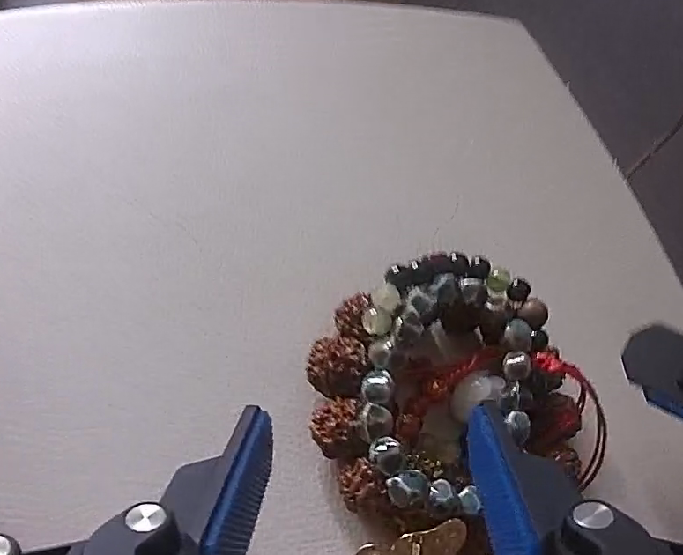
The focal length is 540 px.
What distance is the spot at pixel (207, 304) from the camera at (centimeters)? about 16.4 centimeters
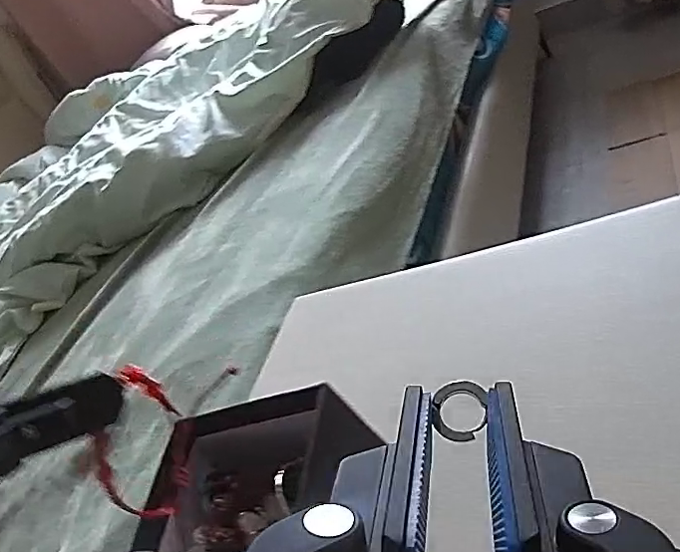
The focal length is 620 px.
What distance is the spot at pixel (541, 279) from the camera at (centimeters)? about 32.2 centimeters
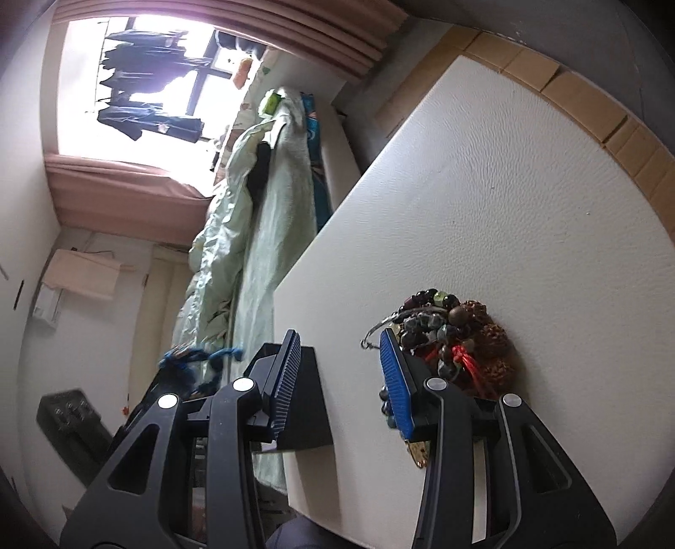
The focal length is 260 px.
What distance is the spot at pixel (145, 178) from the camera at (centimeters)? about 154.7 centimeters
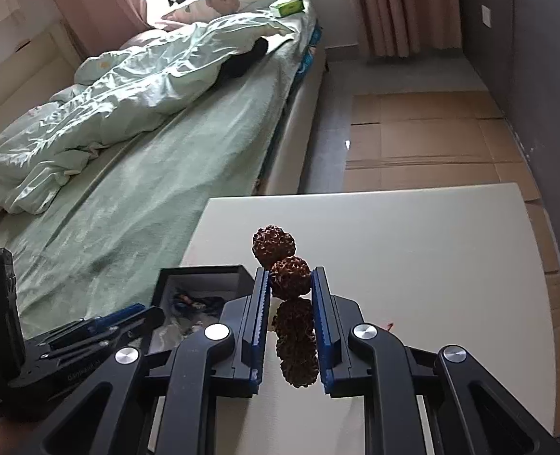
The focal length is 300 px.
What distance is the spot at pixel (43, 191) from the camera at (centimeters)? about 72.1 centimeters
